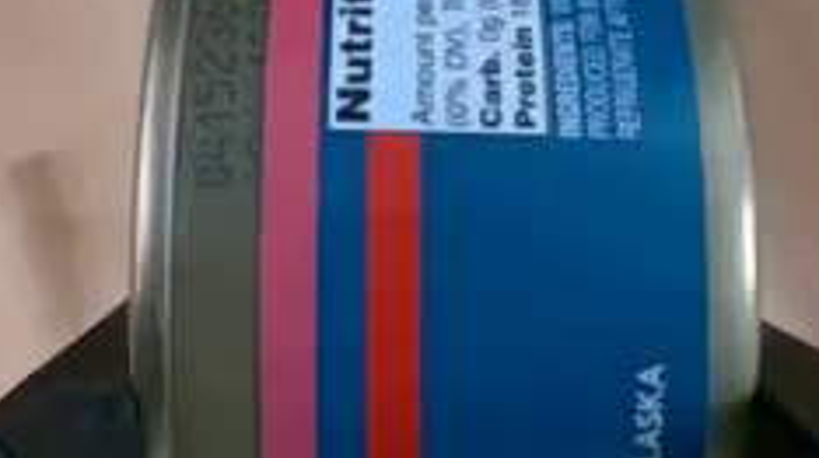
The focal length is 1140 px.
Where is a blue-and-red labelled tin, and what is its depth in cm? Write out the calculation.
Location: (442, 330)
Edge pixels: (138, 267), (754, 267)
Size in the image = 754 - 138 = 616 px
True size: about 4.5 cm
Depth = focal length * true size / size in the image = 1140 * 4.5 / 616 = 8.3 cm
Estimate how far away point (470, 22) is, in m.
0.086
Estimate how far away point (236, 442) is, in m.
0.080
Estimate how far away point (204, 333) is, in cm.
8.0
